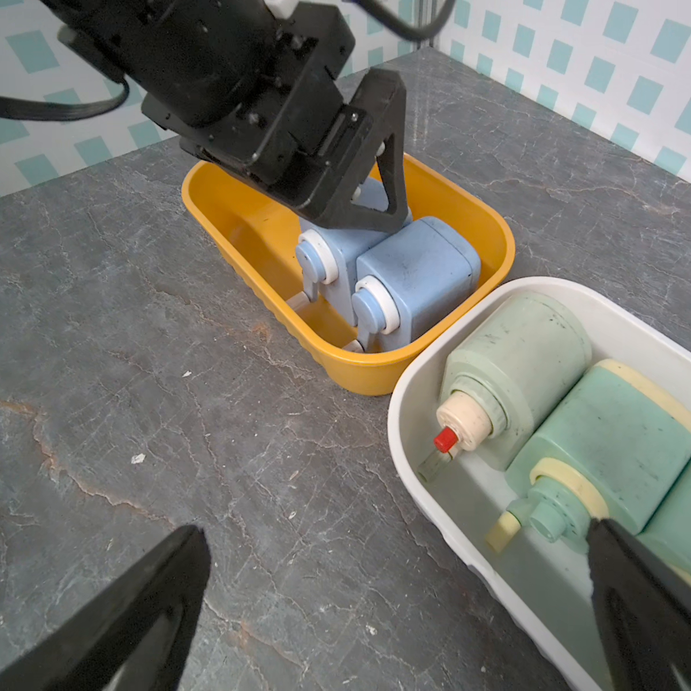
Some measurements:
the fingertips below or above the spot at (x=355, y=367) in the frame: Below.
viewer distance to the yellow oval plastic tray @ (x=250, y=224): 36.2 cm.
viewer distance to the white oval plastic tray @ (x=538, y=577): 21.0 cm.
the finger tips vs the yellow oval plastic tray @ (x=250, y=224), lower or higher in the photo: Lower.
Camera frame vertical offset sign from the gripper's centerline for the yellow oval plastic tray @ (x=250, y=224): Up.
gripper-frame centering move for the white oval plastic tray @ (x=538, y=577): Right 7.7 cm, then down 11.6 cm.
